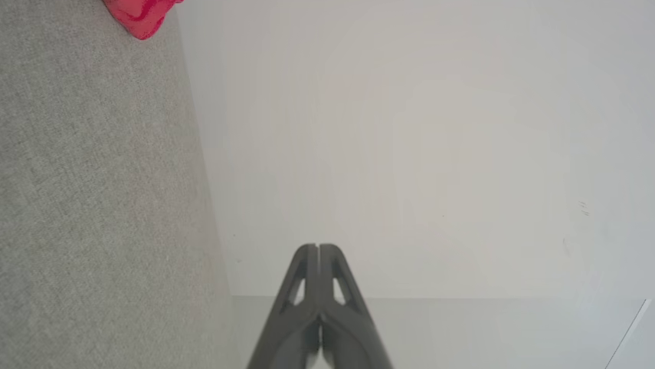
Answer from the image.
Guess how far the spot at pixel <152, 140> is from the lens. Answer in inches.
The depth is 10.7 inches.

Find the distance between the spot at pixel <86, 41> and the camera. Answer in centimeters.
Roughly 19.9 centimeters from the viewpoint.

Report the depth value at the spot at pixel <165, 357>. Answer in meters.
The camera is 0.281 meters from the spot at pixel <165, 357>.

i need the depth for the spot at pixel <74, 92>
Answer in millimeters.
Approximately 188 millimeters.

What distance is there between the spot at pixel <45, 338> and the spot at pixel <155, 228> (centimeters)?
I'd say 11.1 centimeters.

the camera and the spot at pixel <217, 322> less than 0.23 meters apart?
no

